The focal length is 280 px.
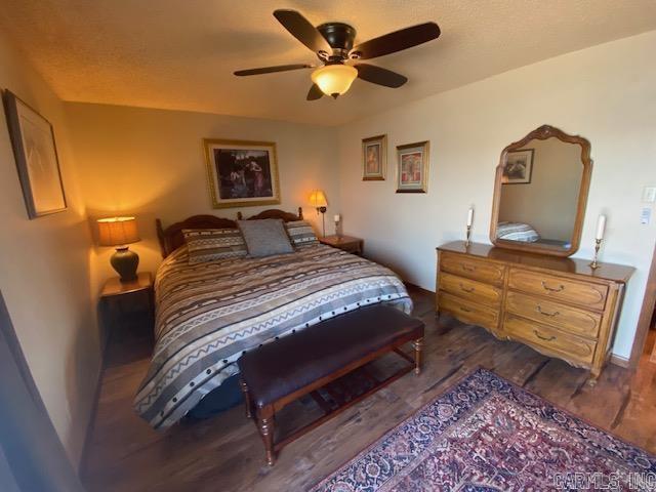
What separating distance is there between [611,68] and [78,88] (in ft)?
13.0

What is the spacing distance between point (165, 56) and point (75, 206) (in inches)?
57.8

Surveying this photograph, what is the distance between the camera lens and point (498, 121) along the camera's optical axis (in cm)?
247

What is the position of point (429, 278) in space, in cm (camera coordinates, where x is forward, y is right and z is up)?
(334, 121, -38)

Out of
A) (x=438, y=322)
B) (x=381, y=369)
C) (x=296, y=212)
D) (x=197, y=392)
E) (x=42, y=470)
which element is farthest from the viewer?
(x=296, y=212)

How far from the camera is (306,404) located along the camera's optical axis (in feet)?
6.08

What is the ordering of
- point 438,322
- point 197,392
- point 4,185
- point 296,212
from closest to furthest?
point 4,185 → point 197,392 → point 438,322 → point 296,212

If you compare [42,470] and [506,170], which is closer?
[42,470]

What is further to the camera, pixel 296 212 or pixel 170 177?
pixel 296 212

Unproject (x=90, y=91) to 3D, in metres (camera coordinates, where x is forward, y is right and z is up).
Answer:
(2.39, -2.02, 1.31)

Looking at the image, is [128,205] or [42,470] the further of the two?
[128,205]

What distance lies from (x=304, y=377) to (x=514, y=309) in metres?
1.79

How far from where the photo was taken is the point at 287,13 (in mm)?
1149

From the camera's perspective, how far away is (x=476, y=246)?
2676mm

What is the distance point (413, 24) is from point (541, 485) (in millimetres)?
2470

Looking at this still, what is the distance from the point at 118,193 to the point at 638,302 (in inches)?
179

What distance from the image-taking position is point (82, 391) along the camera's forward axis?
1.68m

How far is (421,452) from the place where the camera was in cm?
150

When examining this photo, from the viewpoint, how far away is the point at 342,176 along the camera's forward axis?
4.32m

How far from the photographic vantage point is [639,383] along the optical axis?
192 cm

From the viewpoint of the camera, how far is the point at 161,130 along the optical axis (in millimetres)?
3000

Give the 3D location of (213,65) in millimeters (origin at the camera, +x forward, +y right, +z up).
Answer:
(1991, -810, 1283)

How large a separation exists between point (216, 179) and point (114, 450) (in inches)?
104
